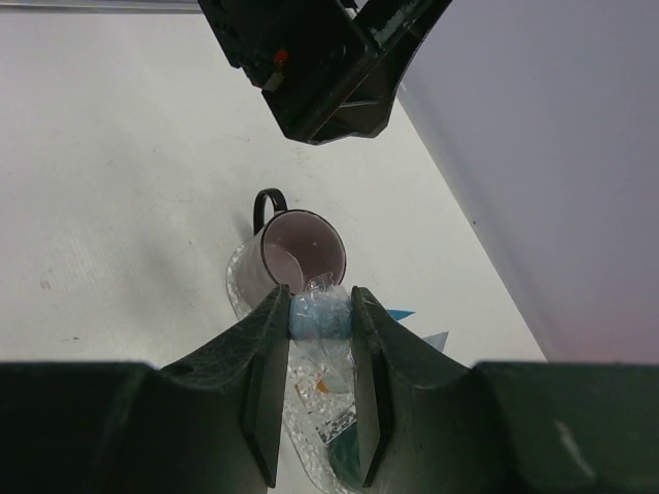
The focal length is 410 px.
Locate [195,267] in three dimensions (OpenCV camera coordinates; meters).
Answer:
(-0.135, 0.022, 0.414)

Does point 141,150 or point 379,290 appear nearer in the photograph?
point 141,150

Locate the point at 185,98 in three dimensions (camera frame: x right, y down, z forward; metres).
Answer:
(-0.168, -0.175, 0.480)

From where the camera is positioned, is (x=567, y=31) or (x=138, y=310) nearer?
(x=138, y=310)

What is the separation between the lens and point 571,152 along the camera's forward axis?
54.6cm

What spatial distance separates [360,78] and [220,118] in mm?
378

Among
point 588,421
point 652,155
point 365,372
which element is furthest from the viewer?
point 652,155

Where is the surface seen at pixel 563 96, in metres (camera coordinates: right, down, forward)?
(0.313, -0.198, 0.531)

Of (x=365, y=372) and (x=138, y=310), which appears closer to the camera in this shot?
(x=365, y=372)

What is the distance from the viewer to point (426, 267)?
0.577 meters

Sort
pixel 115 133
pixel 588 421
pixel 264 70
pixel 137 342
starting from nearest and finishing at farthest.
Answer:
pixel 588 421 → pixel 264 70 → pixel 137 342 → pixel 115 133

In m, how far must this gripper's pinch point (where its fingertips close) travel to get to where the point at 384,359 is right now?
0.070

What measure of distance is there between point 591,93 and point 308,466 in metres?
0.553

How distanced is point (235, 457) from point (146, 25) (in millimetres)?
563

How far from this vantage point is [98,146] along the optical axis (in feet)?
1.340

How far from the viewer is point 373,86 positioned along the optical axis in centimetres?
19.1

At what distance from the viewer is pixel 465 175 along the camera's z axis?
0.683m

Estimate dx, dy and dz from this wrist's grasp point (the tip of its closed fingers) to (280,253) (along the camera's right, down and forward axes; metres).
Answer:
(-0.049, -0.010, 0.303)

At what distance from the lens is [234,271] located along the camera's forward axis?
43.1cm

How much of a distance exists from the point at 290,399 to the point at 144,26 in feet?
1.539

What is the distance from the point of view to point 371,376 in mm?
78

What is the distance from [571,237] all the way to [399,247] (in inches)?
10.08

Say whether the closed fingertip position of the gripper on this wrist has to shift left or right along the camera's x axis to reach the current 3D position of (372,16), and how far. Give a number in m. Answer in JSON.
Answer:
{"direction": "right", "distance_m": 0.020}

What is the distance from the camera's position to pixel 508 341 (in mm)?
606

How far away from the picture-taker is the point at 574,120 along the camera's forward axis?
20.92 inches

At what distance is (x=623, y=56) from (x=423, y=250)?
0.331 meters

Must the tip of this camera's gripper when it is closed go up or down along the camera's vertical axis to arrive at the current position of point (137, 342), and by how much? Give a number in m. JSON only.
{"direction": "down", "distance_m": 0.069}
